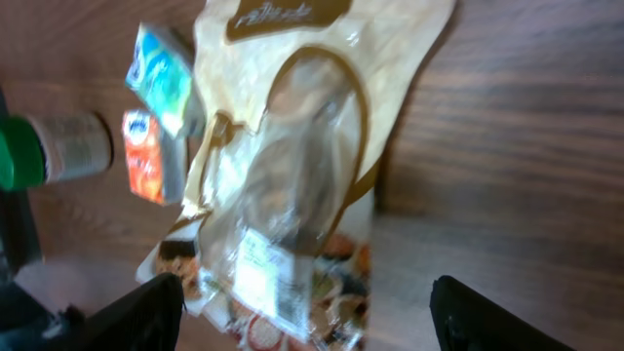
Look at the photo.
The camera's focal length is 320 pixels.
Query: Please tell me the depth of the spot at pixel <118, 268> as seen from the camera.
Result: I'd estimate 15.6 inches.
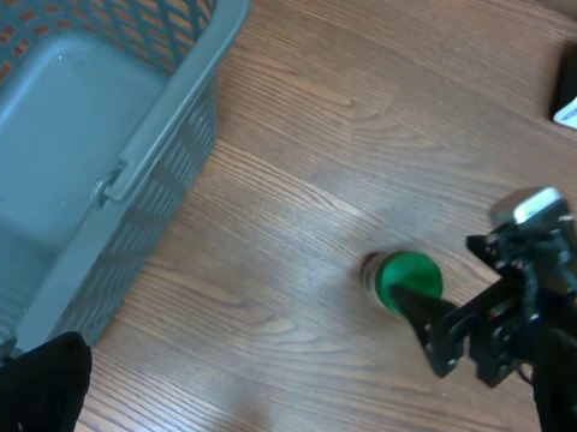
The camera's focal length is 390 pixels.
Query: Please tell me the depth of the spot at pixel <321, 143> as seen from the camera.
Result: I'd estimate 19.2 inches.
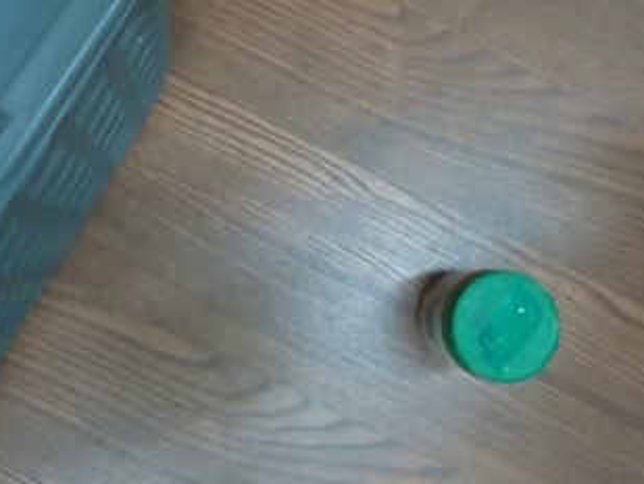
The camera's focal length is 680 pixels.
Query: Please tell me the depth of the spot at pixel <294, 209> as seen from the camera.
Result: I'd estimate 18.7 inches.
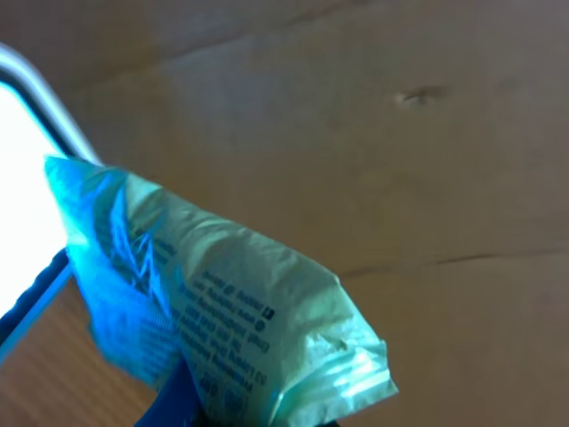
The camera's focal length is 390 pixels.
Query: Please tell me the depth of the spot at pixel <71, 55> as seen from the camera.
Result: I'd estimate 7.0 inches.
